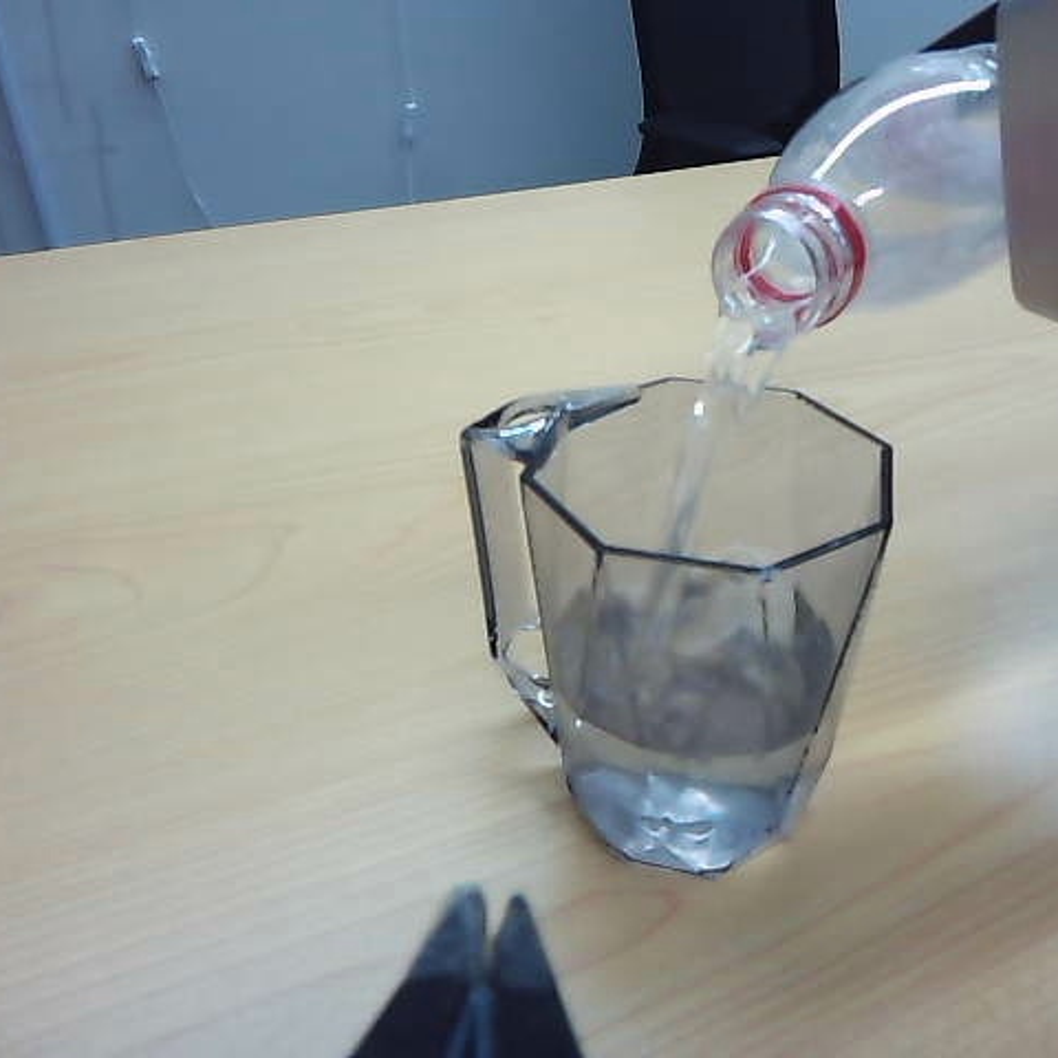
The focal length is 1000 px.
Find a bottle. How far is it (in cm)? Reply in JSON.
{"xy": [876, 210], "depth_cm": 22.2}
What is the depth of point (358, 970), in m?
0.231
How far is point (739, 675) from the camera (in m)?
0.205
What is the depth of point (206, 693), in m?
0.305
